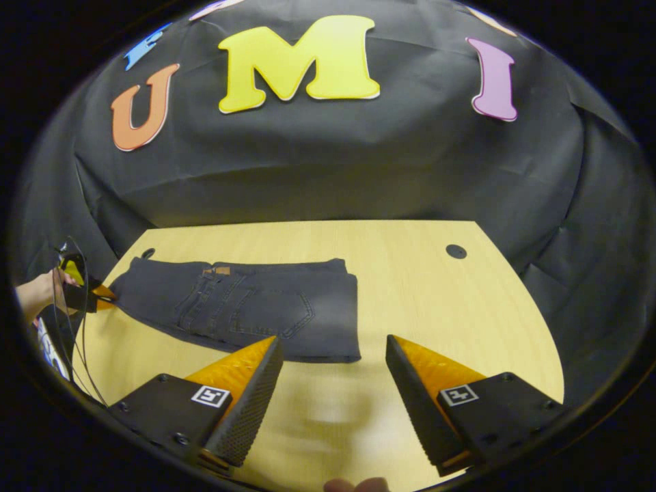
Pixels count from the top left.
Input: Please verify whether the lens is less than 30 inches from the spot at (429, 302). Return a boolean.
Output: true
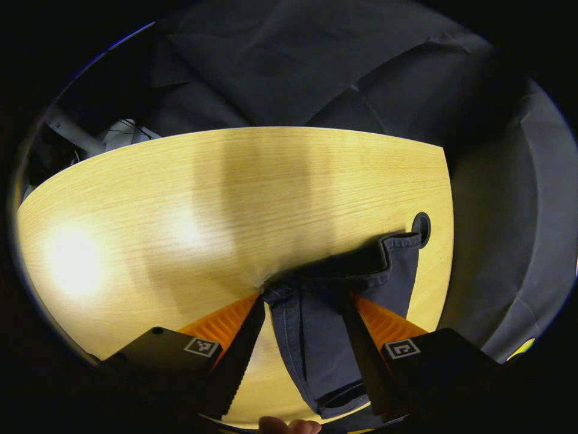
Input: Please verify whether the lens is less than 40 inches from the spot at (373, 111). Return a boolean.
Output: true
